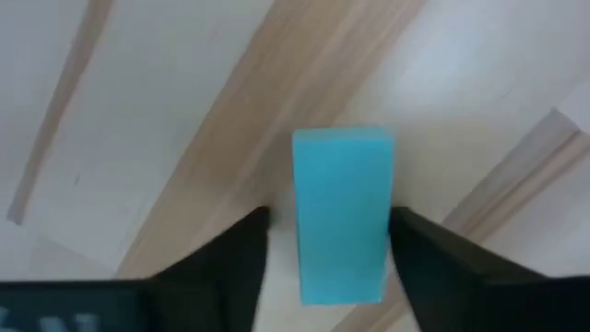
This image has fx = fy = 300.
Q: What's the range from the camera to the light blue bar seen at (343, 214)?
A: 8.5 cm
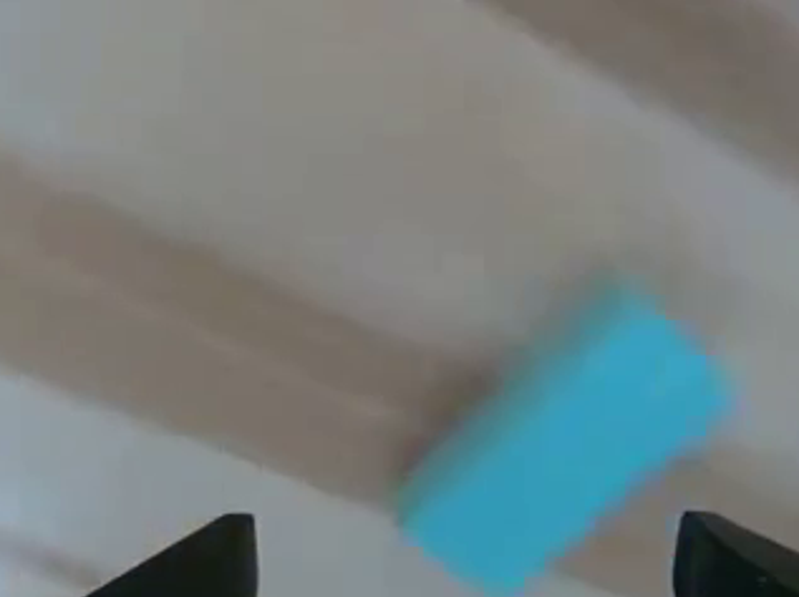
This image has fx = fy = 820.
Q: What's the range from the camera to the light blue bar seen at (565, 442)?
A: 13.7 cm
